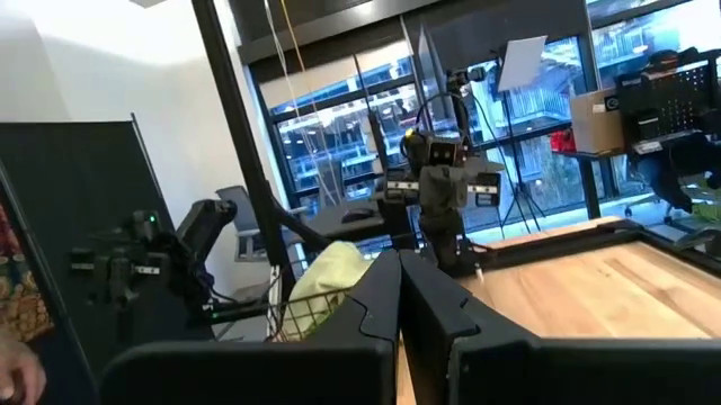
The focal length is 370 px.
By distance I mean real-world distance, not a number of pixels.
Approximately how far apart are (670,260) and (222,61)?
2.941 feet

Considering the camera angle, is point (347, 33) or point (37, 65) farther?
point (347, 33)

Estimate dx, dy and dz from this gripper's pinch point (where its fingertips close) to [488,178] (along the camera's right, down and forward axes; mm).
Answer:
(180, -57, 466)

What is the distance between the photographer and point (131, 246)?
72.3 cm

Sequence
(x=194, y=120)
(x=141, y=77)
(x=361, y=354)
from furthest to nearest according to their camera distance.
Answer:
(x=194, y=120), (x=141, y=77), (x=361, y=354)

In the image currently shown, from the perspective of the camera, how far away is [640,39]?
3236 millimetres

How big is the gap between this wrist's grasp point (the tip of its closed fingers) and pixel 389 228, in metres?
1.111

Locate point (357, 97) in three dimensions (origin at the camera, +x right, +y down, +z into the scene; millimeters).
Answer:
(-97, -1032, 3580)

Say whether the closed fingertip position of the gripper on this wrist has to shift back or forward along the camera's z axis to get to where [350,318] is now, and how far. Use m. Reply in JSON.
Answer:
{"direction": "back", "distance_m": 0.044}

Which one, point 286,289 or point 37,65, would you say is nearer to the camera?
point 286,289

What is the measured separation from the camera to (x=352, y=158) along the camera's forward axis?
369.0 centimetres

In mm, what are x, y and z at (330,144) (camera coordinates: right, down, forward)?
(-376, -590, 3721)

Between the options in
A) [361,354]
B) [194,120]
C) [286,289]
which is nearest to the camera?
[361,354]

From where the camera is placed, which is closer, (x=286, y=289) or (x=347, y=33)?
(x=286, y=289)

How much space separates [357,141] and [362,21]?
1100mm

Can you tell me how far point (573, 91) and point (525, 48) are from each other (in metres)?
0.816

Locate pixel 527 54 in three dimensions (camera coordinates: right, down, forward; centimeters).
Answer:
(132.3, -122.3, 299.7)

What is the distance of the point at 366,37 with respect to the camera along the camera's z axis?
346.2cm

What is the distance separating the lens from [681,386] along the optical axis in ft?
0.115

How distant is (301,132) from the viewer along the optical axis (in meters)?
3.754

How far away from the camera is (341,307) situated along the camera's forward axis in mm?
69

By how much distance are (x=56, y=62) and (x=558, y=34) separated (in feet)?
12.469

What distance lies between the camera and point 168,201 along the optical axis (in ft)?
9.206

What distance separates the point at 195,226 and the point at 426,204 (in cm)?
61.0

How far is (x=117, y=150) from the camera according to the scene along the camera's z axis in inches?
91.96

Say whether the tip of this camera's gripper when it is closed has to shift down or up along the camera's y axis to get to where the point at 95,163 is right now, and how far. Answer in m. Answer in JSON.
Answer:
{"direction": "up", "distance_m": 0.250}

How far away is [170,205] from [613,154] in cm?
305.8
